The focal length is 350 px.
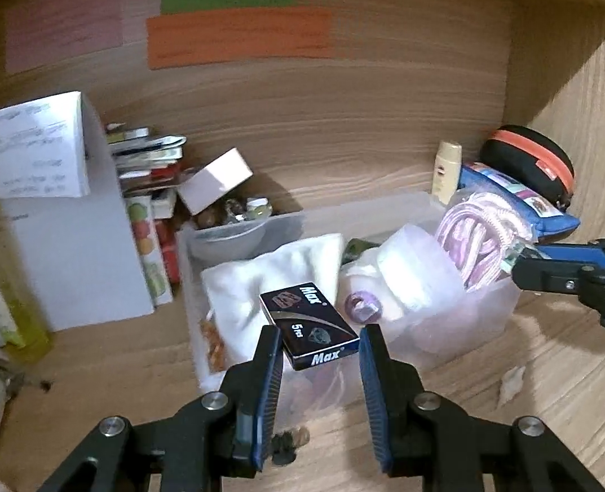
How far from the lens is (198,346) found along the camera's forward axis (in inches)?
6.85

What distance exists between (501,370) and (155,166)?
1.074 ft

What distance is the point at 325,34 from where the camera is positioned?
0.352 meters

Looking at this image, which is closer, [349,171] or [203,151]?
[203,151]

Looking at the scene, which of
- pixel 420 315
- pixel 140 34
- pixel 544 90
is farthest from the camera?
pixel 544 90

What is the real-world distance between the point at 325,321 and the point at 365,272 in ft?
0.374

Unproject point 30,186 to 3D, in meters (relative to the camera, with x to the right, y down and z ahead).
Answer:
(-0.194, -0.042, 0.187)

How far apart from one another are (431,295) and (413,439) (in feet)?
0.506

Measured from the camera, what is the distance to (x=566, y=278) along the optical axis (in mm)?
141

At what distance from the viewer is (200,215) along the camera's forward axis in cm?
33.2

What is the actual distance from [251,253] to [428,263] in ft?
0.533

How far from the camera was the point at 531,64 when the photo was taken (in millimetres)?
389

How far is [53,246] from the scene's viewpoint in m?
0.246

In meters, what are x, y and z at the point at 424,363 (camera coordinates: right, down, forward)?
(0.088, 0.086, 0.232)

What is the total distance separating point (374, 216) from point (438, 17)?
0.305 m

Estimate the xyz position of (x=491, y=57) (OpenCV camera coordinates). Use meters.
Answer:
(0.290, -0.296, 0.423)

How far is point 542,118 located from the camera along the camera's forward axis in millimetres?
406

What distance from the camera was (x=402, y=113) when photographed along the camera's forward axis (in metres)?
0.433

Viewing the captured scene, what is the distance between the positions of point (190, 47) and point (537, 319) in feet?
1.489

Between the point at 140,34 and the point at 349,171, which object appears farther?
the point at 349,171

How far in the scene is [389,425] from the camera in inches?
2.76

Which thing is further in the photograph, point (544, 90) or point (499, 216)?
point (544, 90)

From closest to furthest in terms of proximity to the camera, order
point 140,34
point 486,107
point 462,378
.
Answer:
point 462,378
point 140,34
point 486,107
